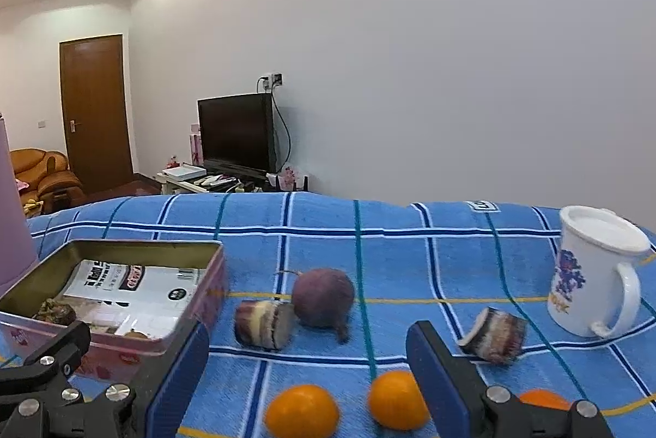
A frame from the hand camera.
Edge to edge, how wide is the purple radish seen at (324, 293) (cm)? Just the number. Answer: 4.6
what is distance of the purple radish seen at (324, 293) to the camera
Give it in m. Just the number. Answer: 0.251
